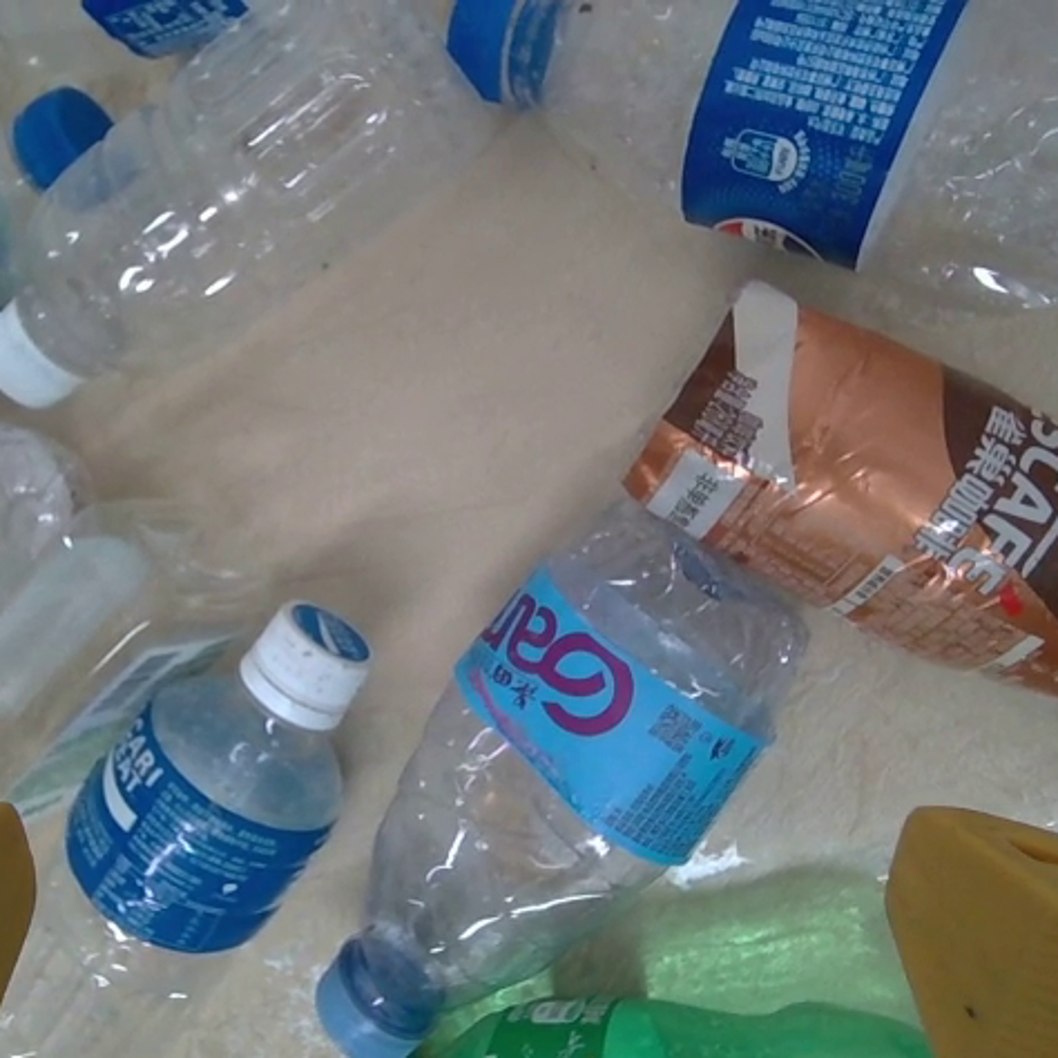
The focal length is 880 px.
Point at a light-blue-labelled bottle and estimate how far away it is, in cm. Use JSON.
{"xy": [603, 762], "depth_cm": 19.4}
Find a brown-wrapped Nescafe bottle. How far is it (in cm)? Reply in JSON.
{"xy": [905, 503], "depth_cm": 16.5}
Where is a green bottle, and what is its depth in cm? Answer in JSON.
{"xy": [704, 1039], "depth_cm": 20.2}
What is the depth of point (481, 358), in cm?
25.6
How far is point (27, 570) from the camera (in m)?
0.26
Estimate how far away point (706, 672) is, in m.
0.19
